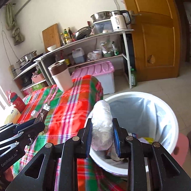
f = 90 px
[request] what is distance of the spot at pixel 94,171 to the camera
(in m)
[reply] Around 0.160 m.
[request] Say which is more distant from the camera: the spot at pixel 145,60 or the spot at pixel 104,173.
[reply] The spot at pixel 145,60.
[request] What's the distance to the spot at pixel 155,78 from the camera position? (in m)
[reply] Around 1.077 m.
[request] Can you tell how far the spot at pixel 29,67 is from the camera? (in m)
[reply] Around 0.920 m.
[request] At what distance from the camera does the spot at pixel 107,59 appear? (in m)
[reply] Around 1.262 m.
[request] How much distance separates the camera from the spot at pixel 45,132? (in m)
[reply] Around 0.243 m.
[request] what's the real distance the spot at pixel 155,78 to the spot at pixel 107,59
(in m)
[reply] Around 0.765 m.
